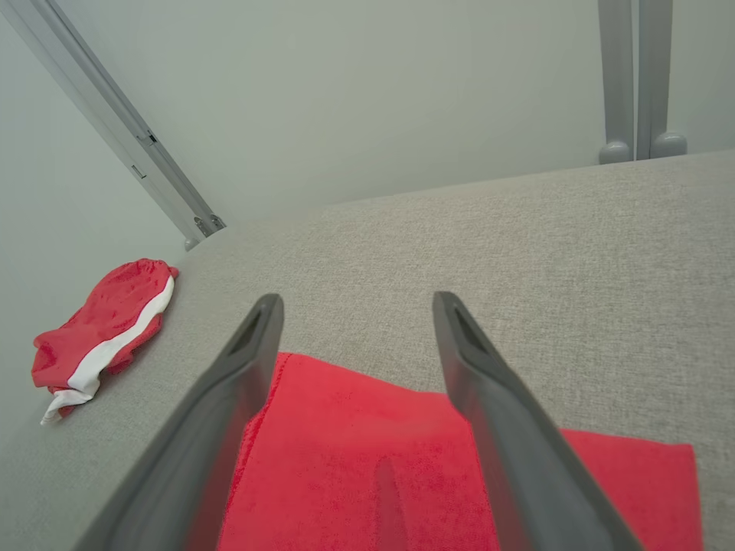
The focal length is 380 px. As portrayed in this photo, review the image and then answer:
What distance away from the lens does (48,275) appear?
2.289ft

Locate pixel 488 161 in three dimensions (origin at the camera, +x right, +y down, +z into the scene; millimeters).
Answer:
(208, -195, 659)

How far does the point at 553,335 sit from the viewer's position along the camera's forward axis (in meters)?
0.215

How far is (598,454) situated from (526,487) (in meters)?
0.130

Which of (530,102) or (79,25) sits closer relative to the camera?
(530,102)

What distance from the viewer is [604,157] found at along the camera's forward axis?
1.889ft

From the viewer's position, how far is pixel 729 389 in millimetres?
163

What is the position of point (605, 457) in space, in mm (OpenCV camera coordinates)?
(98, 75, 159)

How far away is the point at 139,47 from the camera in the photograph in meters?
0.766

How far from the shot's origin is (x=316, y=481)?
0.617ft

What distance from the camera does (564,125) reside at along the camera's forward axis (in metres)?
0.576

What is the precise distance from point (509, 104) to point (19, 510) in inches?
29.89

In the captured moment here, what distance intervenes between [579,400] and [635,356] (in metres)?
0.037

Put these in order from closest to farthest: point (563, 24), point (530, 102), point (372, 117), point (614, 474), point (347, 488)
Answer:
point (614, 474)
point (347, 488)
point (563, 24)
point (530, 102)
point (372, 117)

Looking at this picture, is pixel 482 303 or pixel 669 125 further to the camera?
pixel 669 125

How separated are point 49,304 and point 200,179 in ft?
1.546

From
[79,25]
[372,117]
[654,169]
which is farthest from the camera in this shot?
[79,25]

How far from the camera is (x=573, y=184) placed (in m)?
0.328

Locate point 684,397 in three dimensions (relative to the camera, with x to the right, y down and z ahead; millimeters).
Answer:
(138, 53, 168)

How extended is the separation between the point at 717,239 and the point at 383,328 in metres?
0.205

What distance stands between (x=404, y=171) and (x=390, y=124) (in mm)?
94

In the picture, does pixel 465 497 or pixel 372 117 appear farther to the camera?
pixel 372 117

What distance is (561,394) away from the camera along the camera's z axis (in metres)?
0.189
